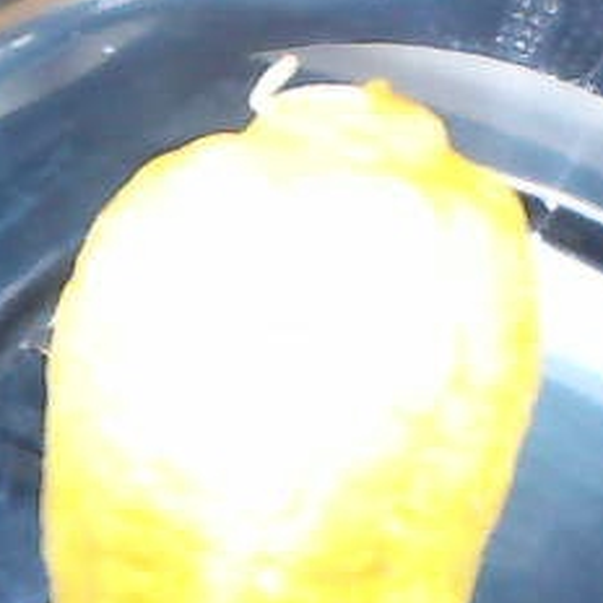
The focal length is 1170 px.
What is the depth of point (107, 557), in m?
0.09
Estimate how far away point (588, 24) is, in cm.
17.2
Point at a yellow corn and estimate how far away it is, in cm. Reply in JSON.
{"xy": [282, 562], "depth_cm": 8.8}
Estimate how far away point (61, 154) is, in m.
0.18
